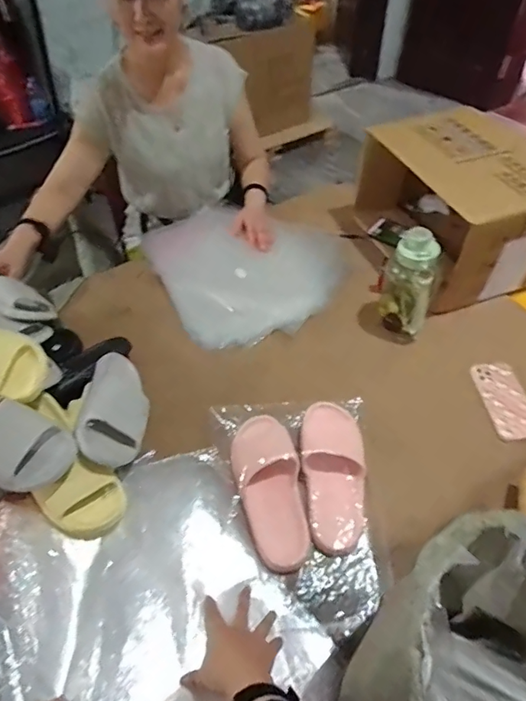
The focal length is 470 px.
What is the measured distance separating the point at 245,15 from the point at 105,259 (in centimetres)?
159.1

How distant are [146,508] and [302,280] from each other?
1.905ft

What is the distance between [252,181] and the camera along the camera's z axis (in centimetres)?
126.6

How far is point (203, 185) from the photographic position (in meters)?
1.257

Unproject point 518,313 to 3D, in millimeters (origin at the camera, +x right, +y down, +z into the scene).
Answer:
(558, -81, 1019)

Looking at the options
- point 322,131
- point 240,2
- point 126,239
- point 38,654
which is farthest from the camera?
point 322,131

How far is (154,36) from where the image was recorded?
99.5 centimetres

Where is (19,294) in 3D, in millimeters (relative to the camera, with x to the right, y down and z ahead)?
(-477, -109, 911)

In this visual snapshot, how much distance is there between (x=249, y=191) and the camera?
1.260 meters

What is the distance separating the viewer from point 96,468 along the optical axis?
688mm

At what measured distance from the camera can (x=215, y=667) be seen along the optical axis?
58.8 centimetres

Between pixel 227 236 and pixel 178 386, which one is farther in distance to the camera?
pixel 227 236

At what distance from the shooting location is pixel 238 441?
80.8cm

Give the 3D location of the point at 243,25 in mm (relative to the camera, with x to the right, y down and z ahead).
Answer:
(-90, -1519, 2174)

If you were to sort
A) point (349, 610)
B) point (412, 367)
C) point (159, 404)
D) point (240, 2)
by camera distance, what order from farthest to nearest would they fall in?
point (240, 2)
point (412, 367)
point (159, 404)
point (349, 610)

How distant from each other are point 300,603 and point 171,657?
0.613ft

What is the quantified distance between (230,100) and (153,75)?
0.184 meters

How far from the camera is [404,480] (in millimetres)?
1072

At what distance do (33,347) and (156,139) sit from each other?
662 millimetres

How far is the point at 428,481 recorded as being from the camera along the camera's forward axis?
1068 mm

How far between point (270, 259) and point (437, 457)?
23.42 inches

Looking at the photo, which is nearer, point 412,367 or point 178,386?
point 178,386
